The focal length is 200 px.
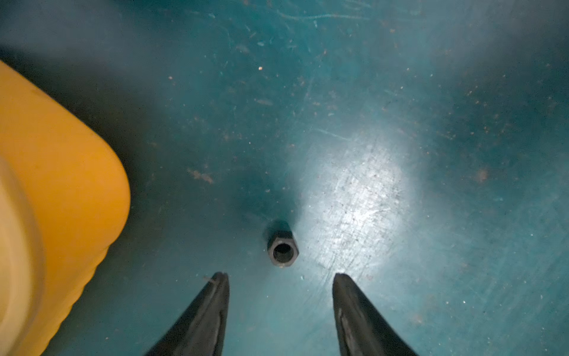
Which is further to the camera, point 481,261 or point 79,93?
point 481,261

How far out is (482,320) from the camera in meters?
0.144

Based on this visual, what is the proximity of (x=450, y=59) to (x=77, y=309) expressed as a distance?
27.4 centimetres

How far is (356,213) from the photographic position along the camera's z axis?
0.412 feet

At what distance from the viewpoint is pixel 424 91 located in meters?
0.113

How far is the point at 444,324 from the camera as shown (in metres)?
0.144

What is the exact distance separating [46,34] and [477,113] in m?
0.239

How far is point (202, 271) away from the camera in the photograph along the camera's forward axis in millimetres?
131

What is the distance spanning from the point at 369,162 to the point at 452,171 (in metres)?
0.052

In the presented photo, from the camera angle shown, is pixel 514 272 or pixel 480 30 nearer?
pixel 480 30

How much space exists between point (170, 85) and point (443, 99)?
6.06 inches

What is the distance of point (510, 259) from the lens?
0.443ft

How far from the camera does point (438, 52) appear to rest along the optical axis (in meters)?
0.109

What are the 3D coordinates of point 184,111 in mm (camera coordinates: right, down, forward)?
(-54, -32, 112)

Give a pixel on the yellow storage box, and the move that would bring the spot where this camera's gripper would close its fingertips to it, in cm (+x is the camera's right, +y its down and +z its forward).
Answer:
(61, 185), offset (-8.5, -4.6, -1.9)

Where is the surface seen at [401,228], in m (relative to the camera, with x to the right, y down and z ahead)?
(0.078, 0.034, 0.128)

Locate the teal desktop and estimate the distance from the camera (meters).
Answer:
(400,92), 0.113 meters

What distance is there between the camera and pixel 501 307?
0.142 metres
